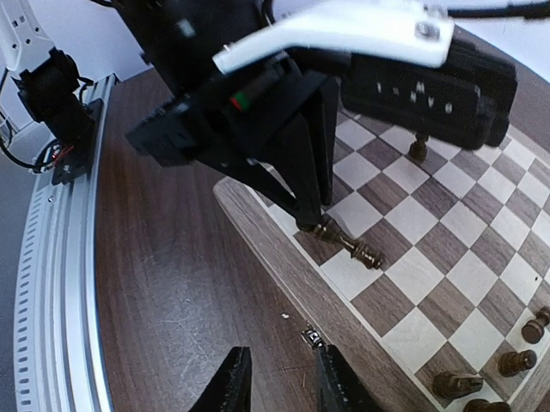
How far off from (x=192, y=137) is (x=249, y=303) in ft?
0.48

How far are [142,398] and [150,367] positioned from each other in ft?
0.09

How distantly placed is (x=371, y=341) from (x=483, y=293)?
0.271 feet

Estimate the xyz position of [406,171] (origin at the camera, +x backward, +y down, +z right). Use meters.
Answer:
(-0.220, -0.026, 0.103)

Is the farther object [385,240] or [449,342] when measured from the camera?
[385,240]

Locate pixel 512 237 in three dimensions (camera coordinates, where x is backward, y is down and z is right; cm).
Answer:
(-16.9, 2.5, 17.5)

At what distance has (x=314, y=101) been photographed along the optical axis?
0.12 metres

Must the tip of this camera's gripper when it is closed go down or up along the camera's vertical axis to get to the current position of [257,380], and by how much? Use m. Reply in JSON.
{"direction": "down", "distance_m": 0.063}

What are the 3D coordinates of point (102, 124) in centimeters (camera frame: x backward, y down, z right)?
(-39.2, -12.6, -28.0)

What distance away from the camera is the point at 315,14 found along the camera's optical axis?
7.4 centimetres

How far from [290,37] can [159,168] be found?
267 millimetres

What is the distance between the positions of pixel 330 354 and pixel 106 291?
0.732 feet

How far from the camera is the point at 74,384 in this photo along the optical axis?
17.0 cm

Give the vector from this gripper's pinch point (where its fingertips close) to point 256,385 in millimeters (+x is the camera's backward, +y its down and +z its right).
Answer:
(-74, 66, -17)

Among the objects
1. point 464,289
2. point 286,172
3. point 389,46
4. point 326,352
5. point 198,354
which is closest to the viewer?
point 389,46

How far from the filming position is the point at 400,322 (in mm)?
156

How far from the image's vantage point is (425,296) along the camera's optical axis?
0.16 m

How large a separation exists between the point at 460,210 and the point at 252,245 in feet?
0.52

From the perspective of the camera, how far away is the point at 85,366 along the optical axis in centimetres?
18.1

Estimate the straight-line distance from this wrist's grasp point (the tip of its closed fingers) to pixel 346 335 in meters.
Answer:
0.08

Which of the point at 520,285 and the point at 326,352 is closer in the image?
the point at 326,352

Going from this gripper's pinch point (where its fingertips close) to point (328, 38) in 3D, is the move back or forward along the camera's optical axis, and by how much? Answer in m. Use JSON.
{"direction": "back", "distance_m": 0.025}

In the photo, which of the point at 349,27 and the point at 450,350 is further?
the point at 450,350

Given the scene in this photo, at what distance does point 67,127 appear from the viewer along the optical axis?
1.090ft

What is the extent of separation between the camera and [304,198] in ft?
0.49

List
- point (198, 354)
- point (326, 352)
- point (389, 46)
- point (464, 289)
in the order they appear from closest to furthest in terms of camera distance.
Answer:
point (389, 46), point (326, 352), point (464, 289), point (198, 354)

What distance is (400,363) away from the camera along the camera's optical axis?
0.463 feet
